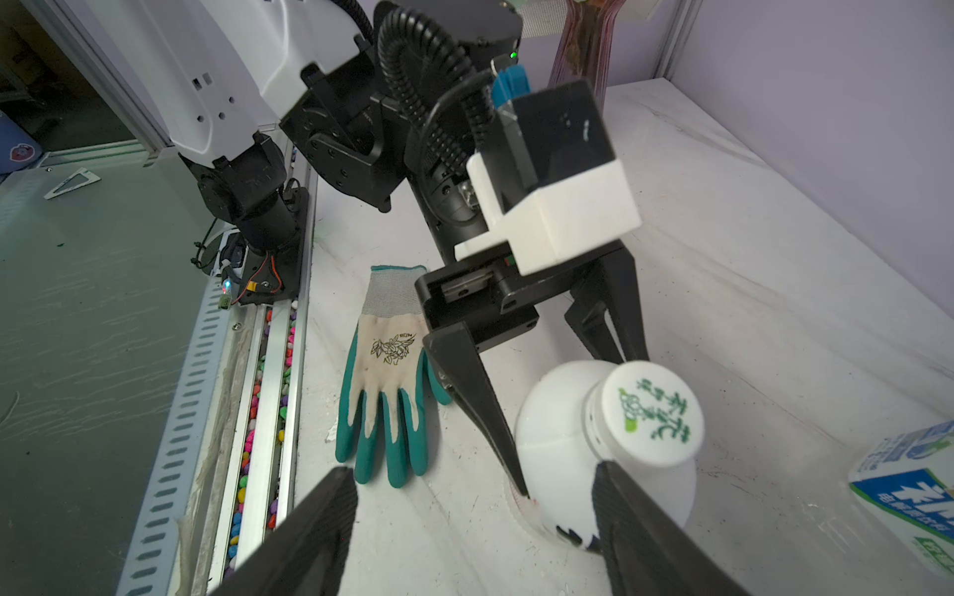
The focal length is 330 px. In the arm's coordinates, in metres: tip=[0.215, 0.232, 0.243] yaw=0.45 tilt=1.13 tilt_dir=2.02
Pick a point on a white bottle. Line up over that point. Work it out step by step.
White bottle: pixel (601, 410)
Going straight down, the gripper lands at: (473, 540)
Offset right in the image ≈ 0.040 m
Offset up in the image ≈ 0.018 m
Image right, in the arm's axes = (cos(yaw), sin(yaw)) = (cos(0.45), sin(0.45)) = (0.900, 0.435)
Image up, in the arm's axes = (-sin(yaw), cos(yaw)) = (-0.435, 0.900)
Move = offset right × image right + offset up × image up = 0.040 × (0.900, 0.435) + 0.018 × (-0.435, 0.900) = (0.028, 0.034) m
Target = tip + move = (0.215, 0.232) + (0.028, 0.034) = (0.243, 0.266) m
Length of the move = √(0.028² + 0.034²) = 0.044 m
Lined up already (within 0.02 m)? 0.044 ≥ 0.02, so no
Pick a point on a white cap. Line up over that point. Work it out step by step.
White cap: pixel (644, 412)
Going straight down, the gripper lands at: (473, 540)
Offset right in the image ≈ 0.051 m
Offset up in the image ≈ 0.016 m
Image right, in the arm's axes = (cos(yaw), sin(yaw)) = (cos(0.45), sin(0.45)) = (0.900, 0.435)
Image up, in the arm's axes = (-sin(yaw), cos(yaw)) = (-0.435, 0.900)
Move = offset right × image right + offset up × image up = 0.051 × (0.900, 0.435) + 0.016 × (-0.435, 0.900) = (0.039, 0.037) m
Target = tip + move = (0.215, 0.232) + (0.039, 0.037) = (0.254, 0.269) m
Length of the move = √(0.039² + 0.037²) = 0.054 m
Lined up already (within 0.02 m)? 0.054 ≥ 0.02, so no
